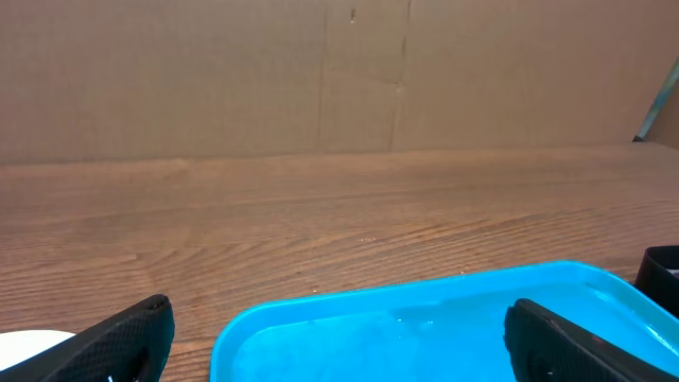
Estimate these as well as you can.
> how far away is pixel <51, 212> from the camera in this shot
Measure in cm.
roughly 42 centimetres
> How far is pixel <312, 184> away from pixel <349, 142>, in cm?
roughly 16 centimetres
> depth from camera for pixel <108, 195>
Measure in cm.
roughly 47 centimetres
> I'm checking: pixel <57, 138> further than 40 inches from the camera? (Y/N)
N
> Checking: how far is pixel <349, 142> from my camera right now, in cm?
roughly 66 centimetres
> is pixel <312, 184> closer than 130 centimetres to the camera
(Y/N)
Y
